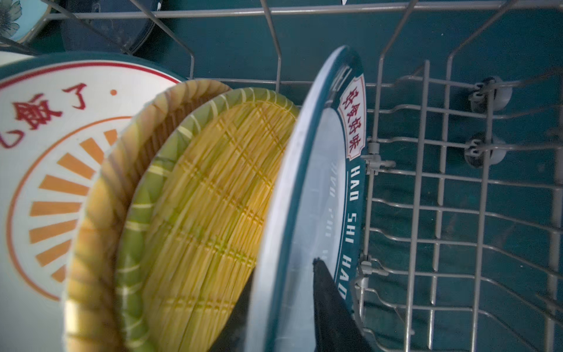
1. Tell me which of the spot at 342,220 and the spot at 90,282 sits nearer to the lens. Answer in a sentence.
The spot at 90,282 is in front.
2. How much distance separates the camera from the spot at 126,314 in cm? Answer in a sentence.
I'd estimate 7.4 centimeters.
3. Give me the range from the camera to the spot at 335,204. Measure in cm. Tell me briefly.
Approximately 17.8 centimeters.
